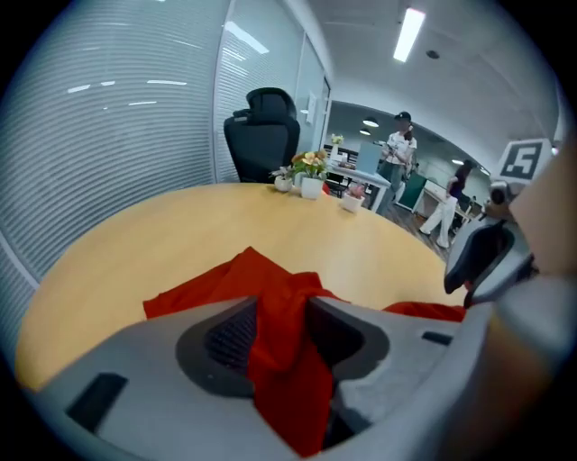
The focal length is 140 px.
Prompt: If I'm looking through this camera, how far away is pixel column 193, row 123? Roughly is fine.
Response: 51 centimeters

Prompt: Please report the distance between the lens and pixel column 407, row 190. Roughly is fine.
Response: 263 centimeters

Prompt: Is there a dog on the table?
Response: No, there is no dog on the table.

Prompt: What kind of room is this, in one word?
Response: Office

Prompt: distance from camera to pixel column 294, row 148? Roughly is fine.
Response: 51 centimeters

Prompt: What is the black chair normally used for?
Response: Sitting on

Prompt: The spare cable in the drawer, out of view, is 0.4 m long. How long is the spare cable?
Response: 0.4 m long

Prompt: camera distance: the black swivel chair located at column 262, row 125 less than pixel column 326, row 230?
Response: no

